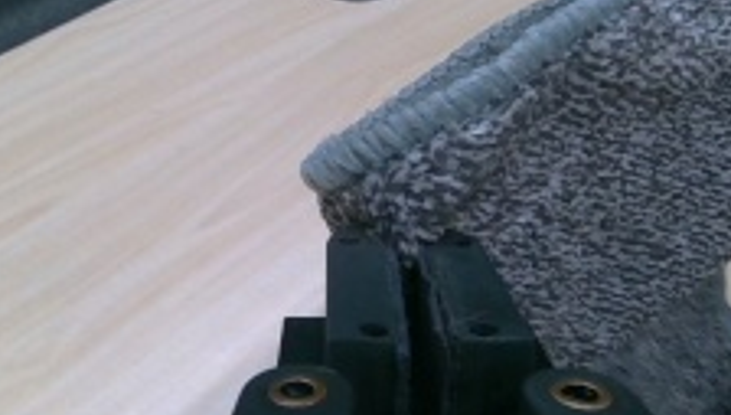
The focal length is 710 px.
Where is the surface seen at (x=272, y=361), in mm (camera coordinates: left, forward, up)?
(31, 233, -51)

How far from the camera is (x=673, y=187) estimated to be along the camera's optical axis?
14.4cm

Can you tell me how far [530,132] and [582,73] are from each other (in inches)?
0.57

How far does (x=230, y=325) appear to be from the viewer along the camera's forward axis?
0.244 metres

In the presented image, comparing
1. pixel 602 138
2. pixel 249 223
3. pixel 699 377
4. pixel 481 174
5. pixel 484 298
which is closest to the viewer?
pixel 484 298

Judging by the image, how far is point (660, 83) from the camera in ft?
0.449

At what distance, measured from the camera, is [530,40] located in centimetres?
12.7

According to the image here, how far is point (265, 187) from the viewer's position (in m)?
0.289

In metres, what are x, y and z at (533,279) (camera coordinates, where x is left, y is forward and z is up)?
(-0.030, 0.127, -0.013)

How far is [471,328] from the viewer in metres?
0.080

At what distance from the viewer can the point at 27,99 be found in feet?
1.094

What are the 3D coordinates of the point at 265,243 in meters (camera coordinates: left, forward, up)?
(0.038, 0.269, -0.014)

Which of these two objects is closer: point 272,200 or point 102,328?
point 102,328

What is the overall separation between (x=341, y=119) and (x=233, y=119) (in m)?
0.048

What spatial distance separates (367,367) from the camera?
7.8 cm

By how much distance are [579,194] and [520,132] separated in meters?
0.016

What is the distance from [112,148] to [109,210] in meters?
0.038

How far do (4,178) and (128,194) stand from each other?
0.058m

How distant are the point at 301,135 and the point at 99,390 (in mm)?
137

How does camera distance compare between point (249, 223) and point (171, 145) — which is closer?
point (249, 223)

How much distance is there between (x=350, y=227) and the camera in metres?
0.110

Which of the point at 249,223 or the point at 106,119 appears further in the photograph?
the point at 106,119

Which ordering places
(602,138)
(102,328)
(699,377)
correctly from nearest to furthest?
(602,138)
(699,377)
(102,328)
